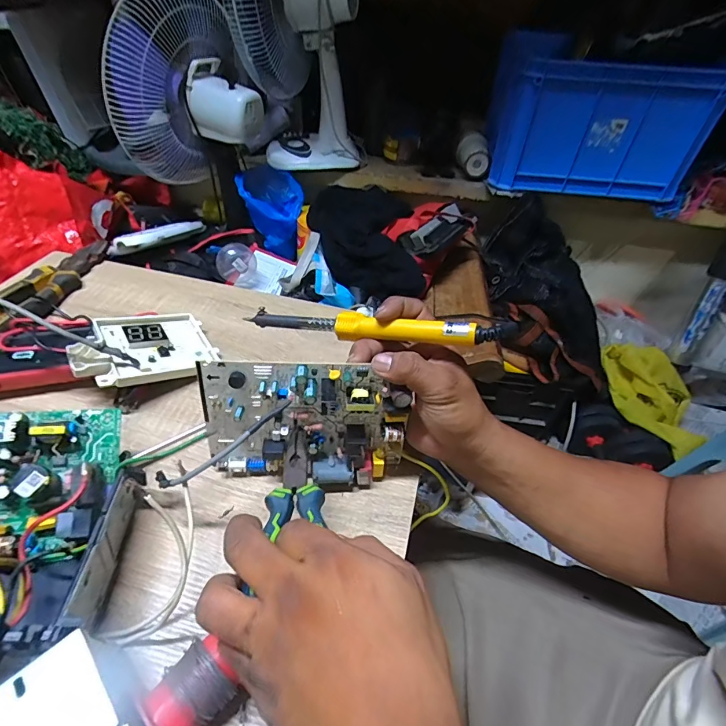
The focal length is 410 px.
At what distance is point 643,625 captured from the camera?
418mm

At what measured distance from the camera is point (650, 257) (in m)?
1.361

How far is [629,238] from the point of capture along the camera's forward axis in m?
1.301

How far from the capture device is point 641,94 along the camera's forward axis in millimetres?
986

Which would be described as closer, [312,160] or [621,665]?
[621,665]

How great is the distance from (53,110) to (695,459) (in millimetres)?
1754

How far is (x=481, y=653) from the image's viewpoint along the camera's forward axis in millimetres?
411

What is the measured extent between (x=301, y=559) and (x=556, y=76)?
113.4 centimetres

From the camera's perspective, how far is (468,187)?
3.893 feet

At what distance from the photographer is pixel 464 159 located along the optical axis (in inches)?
45.99

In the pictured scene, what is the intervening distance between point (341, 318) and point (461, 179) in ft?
3.310

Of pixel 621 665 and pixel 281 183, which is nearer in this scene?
pixel 621 665

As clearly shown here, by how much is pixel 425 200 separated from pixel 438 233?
0.290 m

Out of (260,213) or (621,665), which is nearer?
(621,665)

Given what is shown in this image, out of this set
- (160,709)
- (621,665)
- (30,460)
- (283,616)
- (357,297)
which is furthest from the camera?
(357,297)

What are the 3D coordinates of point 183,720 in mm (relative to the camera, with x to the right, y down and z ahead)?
(-102, 202, 234)

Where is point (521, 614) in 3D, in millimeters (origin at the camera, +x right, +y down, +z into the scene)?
(163, 259, 426)

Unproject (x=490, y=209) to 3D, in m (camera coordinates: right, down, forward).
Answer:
(0.370, -0.446, 1.207)

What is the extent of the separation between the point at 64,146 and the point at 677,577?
1.313m

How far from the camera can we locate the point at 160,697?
0.777ft

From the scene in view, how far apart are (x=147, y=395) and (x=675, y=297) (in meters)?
1.713

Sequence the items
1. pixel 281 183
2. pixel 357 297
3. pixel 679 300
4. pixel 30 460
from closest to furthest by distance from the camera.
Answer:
pixel 30 460, pixel 357 297, pixel 281 183, pixel 679 300

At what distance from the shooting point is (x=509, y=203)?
1156 millimetres
